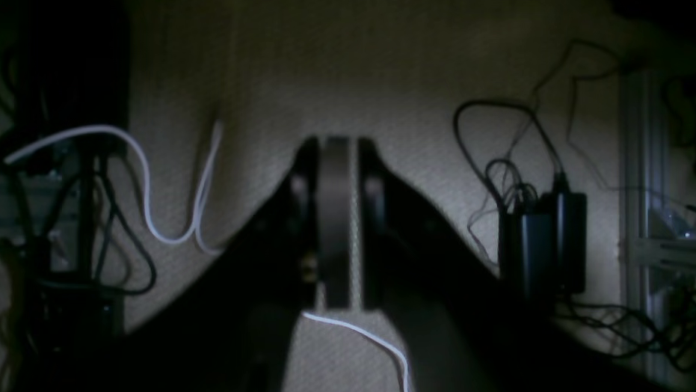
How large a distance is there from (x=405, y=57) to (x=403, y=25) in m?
0.06

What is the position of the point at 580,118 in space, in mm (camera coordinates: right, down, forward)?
(502, -167, 883)

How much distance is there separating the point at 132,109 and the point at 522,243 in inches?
27.42

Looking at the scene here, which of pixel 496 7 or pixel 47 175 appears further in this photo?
pixel 496 7

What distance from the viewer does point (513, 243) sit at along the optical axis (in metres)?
0.78

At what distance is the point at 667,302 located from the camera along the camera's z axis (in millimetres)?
828

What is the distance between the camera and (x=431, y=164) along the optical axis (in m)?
0.77

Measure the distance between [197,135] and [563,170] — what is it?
28.44 inches

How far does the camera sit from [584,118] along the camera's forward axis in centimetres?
88.7

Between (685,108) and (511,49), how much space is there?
0.42 metres

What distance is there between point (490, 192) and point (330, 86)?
0.38m

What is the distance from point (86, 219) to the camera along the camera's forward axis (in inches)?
22.62

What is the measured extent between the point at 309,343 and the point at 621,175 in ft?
2.48

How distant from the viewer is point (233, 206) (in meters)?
0.66

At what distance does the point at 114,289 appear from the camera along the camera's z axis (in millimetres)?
539

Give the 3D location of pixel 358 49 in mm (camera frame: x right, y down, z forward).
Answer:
(18, -263, 734)

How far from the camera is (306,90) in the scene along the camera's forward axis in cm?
70.4

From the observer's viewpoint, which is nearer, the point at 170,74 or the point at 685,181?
the point at 170,74

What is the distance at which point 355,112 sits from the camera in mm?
730

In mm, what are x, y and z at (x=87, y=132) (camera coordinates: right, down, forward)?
(-345, -83, 541)
